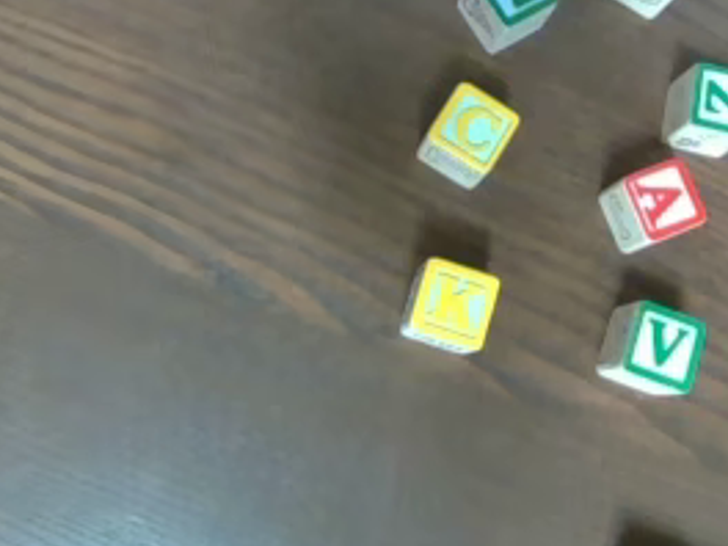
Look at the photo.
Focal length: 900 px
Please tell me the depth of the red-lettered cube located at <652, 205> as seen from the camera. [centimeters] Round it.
37

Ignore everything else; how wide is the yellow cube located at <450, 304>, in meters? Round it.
0.03

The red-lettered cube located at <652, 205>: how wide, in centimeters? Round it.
4

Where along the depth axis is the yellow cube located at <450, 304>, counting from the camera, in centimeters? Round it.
35

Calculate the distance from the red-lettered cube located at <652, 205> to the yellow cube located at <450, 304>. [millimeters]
96

